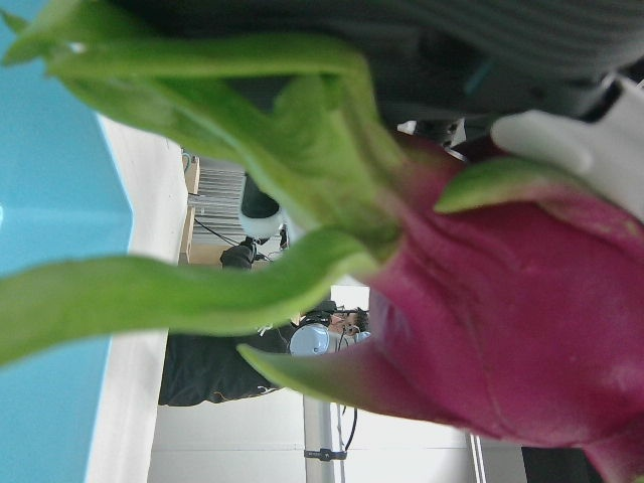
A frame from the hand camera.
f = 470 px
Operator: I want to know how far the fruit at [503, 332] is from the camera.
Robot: Roughly 10.2 cm
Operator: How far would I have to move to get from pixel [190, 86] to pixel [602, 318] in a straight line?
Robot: Roughly 9.5 cm
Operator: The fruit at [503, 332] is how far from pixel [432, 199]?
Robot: Roughly 3.3 cm
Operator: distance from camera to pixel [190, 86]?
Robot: Roughly 8.7 cm
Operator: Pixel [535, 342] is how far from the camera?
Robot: Roughly 10.1 cm
